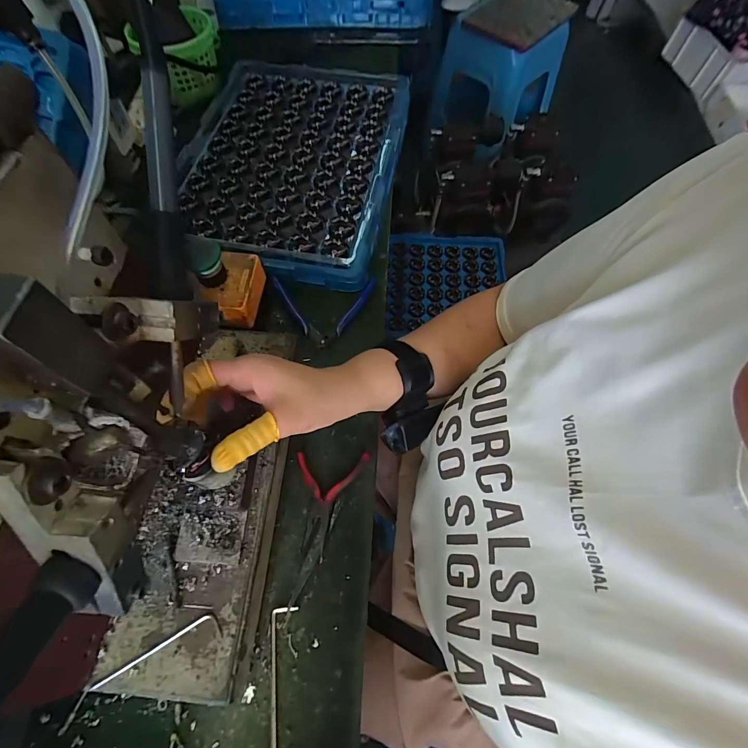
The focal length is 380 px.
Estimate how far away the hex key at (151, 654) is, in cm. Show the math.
Opposite edges: (84, 691), (220, 626)
Real span parallel to the image plane ~ 10.6 cm
Span in the image = sqrt((220 - 84)**2 + (691 - 626)**2) = 151 px
Depth = focal length * real span / span in the image = 380 * 10.6 / 151 = 26.7 cm
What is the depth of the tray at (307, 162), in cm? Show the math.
Opposite edges: (333, 69), (283, 279)
Real span parallel to the image plane ~ 29.1 cm
Span in the image = sqrt((333 - 283)**2 + (279 - 69)**2) = 216 px
Depth = focal length * real span / span in the image = 380 * 29.1 / 216 = 51.2 cm
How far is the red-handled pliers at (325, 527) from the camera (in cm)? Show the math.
Opposite edges: (301, 451), (292, 609)
Real span parallel to the image plane ~ 14.5 cm
Span in the image = sqrt((301 - 292)**2 + (609 - 451)**2) = 158 px
Depth = focal length * real span / span in the image = 380 * 14.5 / 158 = 34.9 cm
